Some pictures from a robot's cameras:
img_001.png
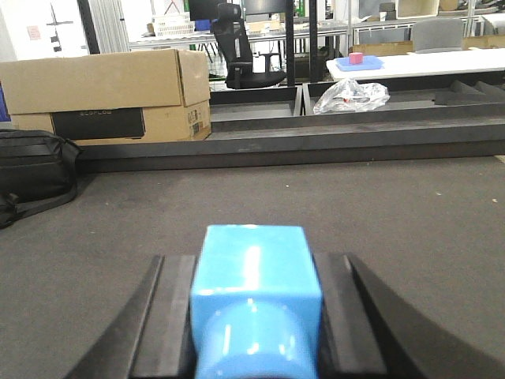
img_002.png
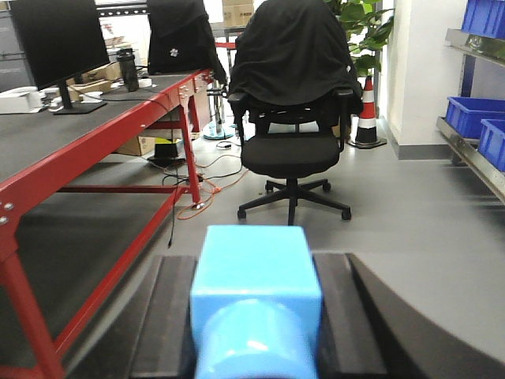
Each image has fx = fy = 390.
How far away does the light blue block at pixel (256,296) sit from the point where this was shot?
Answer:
8.4 cm
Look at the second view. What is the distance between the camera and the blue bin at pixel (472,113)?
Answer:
194.1 cm
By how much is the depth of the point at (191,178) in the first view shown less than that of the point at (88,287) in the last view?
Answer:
79.2 cm
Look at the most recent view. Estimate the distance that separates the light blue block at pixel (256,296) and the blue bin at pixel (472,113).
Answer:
217.3 cm
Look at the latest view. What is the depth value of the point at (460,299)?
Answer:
148.5 cm
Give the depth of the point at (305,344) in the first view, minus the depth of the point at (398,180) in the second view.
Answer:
-228.7 cm
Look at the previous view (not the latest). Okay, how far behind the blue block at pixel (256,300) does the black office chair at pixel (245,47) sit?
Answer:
303.5 cm
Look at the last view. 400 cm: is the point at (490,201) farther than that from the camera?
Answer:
no
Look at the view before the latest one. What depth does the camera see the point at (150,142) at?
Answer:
99.7 cm
